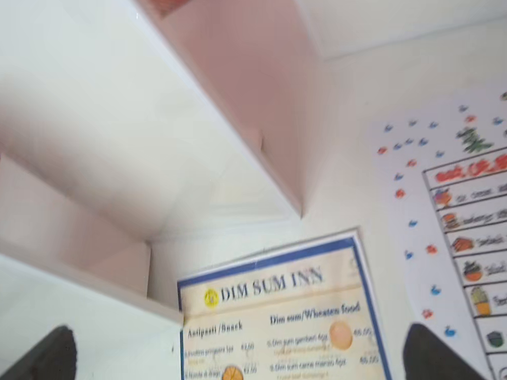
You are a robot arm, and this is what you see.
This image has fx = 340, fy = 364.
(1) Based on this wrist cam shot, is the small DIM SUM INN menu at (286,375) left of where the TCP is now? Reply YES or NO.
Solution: NO
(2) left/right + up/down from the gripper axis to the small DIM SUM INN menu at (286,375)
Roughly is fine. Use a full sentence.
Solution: To line the gripper up with the small DIM SUM INN menu at (286,375) in its own frame, it should move 4 centimeters right and 20 centimeters down.
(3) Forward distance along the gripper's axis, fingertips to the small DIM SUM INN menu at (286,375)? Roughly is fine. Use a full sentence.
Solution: Depth-wise, along the approach, the small DIM SUM INN menu at (286,375) lies in front of the fingers by 12 centimeters.
